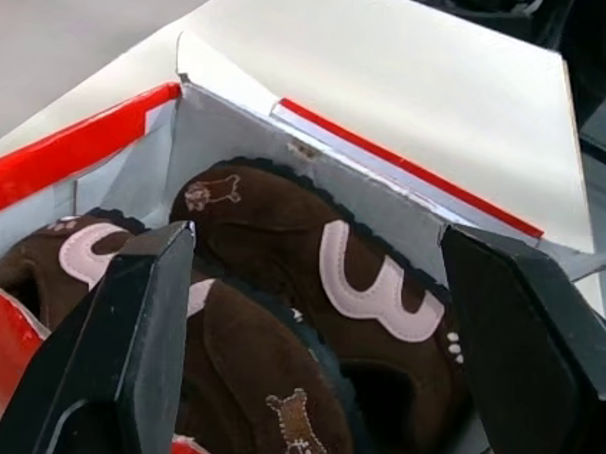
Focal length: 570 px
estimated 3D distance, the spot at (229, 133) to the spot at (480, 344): 0.174 m
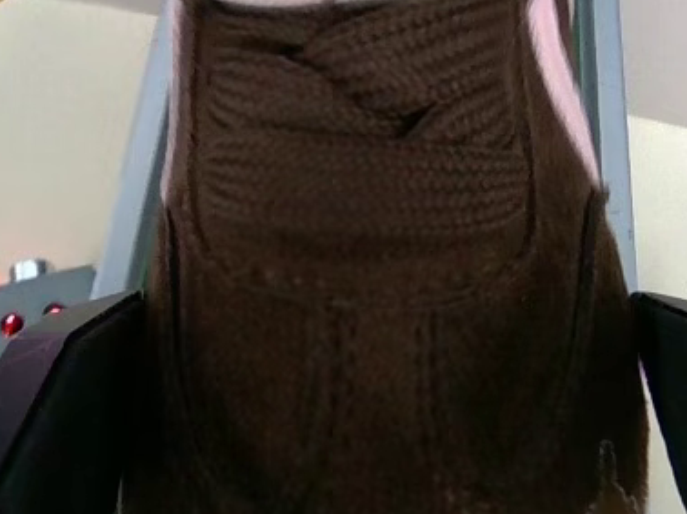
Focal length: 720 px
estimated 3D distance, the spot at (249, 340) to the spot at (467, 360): 0.026 m
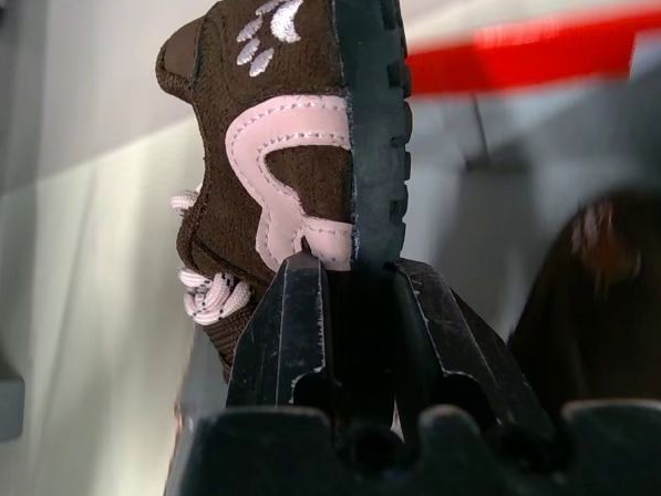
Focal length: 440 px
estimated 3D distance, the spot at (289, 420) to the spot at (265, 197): 0.059 m
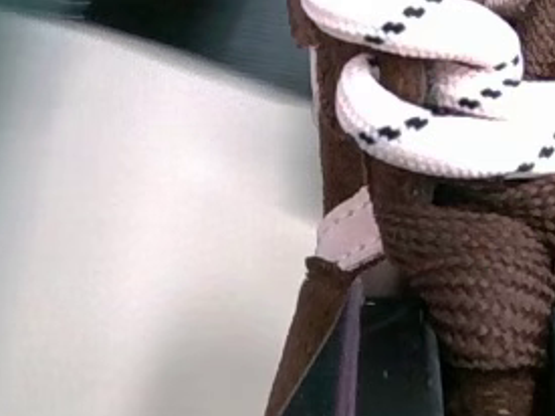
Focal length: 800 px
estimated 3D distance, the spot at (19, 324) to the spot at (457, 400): 0.274 m
